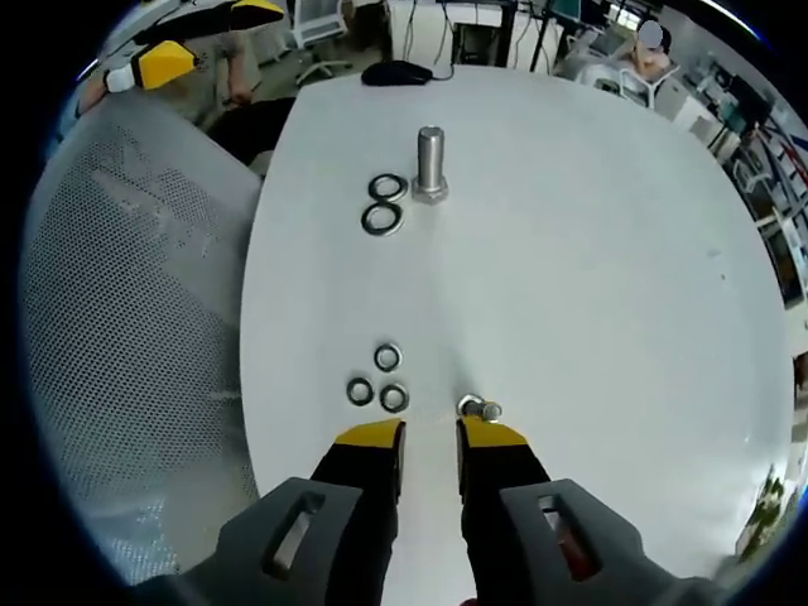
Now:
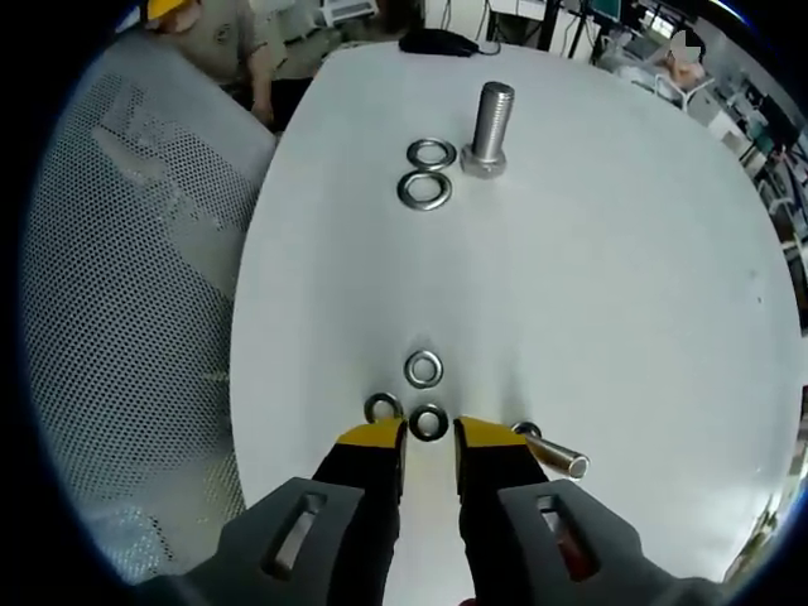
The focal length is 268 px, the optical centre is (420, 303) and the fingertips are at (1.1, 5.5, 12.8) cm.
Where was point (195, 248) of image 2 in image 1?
[195, 277]
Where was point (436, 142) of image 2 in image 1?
[391, 175]
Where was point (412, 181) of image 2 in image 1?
[372, 212]
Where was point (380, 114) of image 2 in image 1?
[345, 152]
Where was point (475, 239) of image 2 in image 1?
[424, 256]
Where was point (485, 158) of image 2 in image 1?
[429, 188]
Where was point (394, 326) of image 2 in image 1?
[367, 335]
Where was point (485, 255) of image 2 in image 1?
[433, 268]
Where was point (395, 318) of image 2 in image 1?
[368, 328]
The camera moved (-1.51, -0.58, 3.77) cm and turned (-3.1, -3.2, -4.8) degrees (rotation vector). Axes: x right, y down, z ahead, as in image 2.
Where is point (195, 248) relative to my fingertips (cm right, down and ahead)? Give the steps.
Same point in image 1: (195, 277)
Lens distortion: too large to triangulate
Depth ≈ 14.5 cm
Right of the camera ≈ -17.0 cm
Down from the camera ≈ -4.2 cm
Offset = (right, down, depth) - fingertips = (-17.0, -4.2, 14.5) - (1.1, 5.5, 12.8) = (-18.1, -9.7, 1.7) cm
Is that point where the fingertips would close? no
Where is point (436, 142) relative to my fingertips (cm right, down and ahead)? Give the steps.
Same point in image 1: (391, 175)
Lens distortion: too large to triangulate
Depth ≈ 18.0 cm
Right of the camera ≈ 1.2 cm
Down from the camera ≈ -12.4 cm
Offset = (right, down, depth) - fingertips = (1.2, -12.4, 18.0) - (1.1, 5.5, 12.8) = (0.1, -17.9, 5.2) cm
Is that point where the fingertips would close? no
